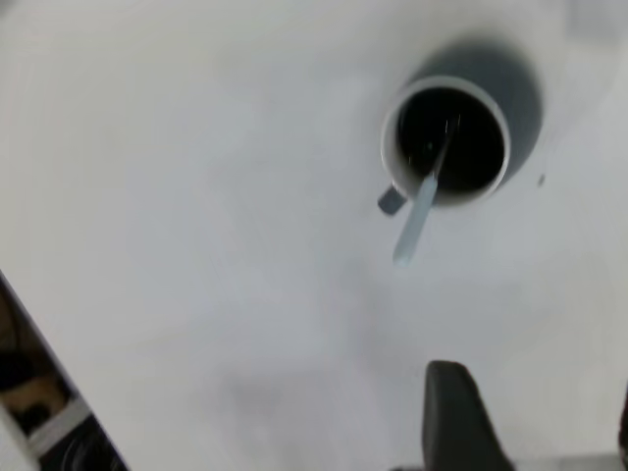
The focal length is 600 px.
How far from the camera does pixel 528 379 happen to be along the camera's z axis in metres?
0.511

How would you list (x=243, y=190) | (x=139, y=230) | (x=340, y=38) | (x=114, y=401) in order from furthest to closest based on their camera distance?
(x=114, y=401)
(x=139, y=230)
(x=243, y=190)
(x=340, y=38)

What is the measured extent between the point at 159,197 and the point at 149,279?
11.1 cm

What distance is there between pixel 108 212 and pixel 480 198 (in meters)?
0.440

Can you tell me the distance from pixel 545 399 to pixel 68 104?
1.757ft

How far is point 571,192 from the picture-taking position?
430mm

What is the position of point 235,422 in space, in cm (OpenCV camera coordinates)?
(-8.8, 21.7, 71.4)

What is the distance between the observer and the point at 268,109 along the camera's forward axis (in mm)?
512

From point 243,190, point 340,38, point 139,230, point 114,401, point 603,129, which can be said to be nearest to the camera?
point 603,129

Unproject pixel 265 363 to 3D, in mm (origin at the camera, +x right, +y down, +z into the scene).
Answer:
(-48, 134, 651)

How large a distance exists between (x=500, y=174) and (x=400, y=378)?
281 millimetres

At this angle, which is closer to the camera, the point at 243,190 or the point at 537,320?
the point at 537,320

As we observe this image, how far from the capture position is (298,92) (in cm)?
49.2

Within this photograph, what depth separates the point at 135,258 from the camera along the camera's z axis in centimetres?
67.4

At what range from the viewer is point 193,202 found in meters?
0.599

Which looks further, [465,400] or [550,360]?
[550,360]

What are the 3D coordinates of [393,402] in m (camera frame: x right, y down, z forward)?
(0.083, 0.160, 0.590)

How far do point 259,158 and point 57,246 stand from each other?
1.095 ft

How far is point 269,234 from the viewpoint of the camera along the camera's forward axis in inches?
22.52

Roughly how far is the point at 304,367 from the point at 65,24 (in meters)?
0.411

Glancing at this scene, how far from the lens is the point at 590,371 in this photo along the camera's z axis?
19.00 inches

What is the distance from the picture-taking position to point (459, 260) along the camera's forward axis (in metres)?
0.494

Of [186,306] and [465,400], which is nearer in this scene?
[465,400]
